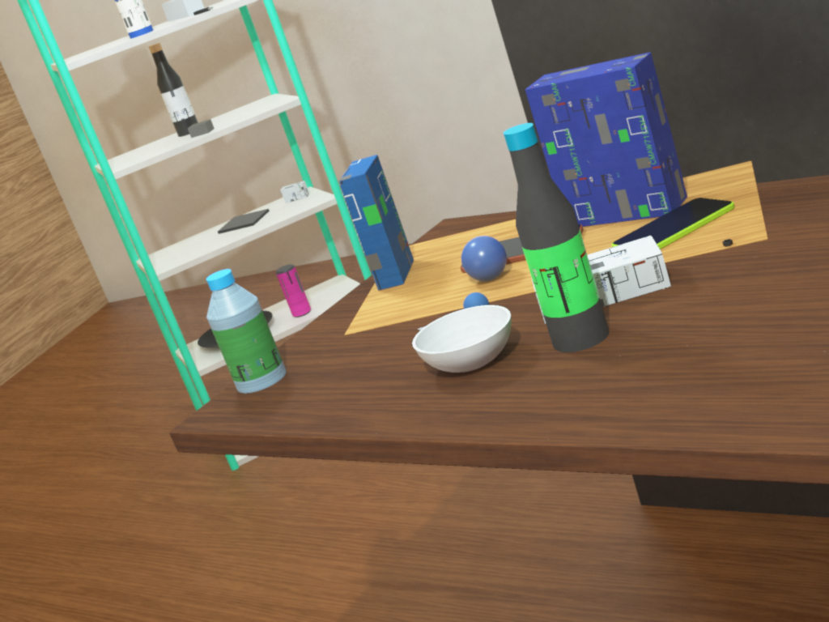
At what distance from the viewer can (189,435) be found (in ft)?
4.33

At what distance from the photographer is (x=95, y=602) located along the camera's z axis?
2.60 m

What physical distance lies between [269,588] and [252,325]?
3.983 feet

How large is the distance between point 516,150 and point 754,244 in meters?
0.33

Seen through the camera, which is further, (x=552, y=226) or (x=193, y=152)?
(x=193, y=152)

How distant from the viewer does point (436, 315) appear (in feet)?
4.61

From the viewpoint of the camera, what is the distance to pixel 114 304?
4.91 metres

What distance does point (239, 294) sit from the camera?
4.409 feet

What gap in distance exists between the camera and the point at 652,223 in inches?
56.21

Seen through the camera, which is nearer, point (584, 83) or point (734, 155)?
point (584, 83)

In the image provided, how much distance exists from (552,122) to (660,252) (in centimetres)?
30.6

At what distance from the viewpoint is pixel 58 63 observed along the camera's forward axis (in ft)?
8.66

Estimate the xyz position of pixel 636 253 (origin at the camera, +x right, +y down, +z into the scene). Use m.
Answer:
(0.241, -0.063, 1.263)

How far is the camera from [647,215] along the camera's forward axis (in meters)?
1.47

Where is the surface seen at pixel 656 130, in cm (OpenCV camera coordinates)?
(29.7, -22.2, 143.1)

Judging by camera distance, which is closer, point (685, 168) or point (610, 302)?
point (610, 302)

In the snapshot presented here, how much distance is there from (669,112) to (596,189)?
42.0cm

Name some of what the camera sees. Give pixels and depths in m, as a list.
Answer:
- ball [483,258]: 1.420 m
- box [609,140]: 1.451 m
